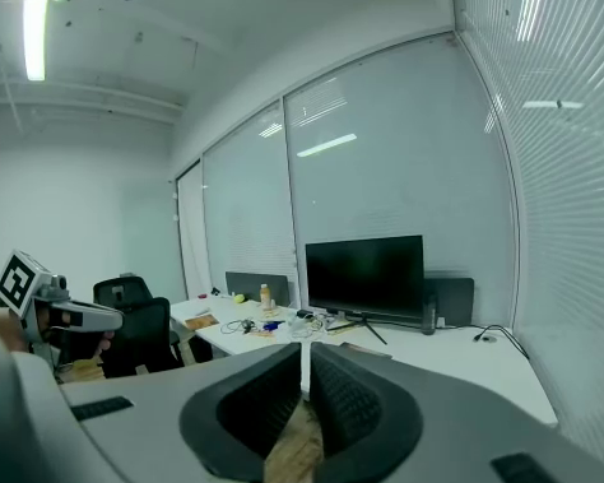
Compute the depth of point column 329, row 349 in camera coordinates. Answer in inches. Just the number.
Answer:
3.5
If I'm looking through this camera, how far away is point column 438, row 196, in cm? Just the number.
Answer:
80.3
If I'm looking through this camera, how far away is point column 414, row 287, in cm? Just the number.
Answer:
71.3
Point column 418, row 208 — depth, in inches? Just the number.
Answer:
34.1
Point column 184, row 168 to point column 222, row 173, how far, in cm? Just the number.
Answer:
101.9
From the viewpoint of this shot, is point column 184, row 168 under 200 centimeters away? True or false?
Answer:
false
